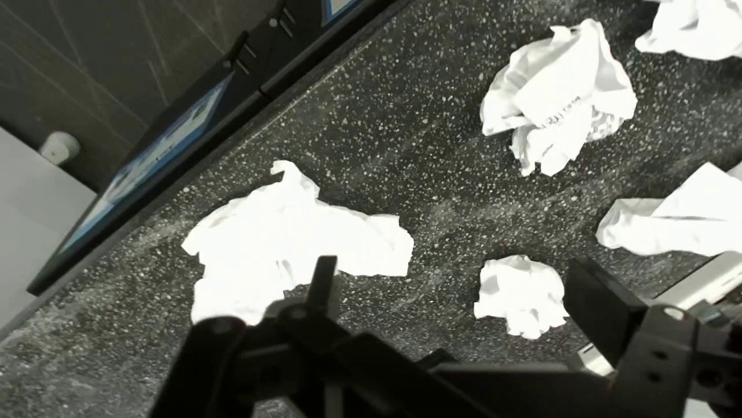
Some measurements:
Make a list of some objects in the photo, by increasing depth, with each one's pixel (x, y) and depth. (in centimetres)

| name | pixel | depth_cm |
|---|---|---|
| crumpled white paper | [704, 29] | 24.6 |
| crumpled white paper | [559, 94] | 25.7 |
| crumpled white paper | [703, 216] | 29.6 |
| crumpled white paper | [266, 242] | 32.0 |
| crumpled white paper | [528, 294] | 35.4 |
| white cylindrical knob | [59, 147] | 113.5 |

